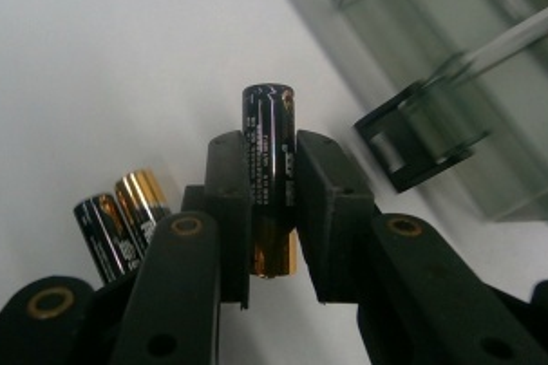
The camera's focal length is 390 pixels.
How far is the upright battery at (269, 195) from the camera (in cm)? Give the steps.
True size: about 4.8 cm
Edges: (269, 84), (269, 277)
Size in the image = 277 - 84 = 193 px
Depth = focal length * true size / size in the image = 390 * 4.8 / 193 = 9.7 cm
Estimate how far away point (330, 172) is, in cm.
8.1
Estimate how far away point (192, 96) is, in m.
0.150
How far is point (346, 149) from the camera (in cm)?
14.2
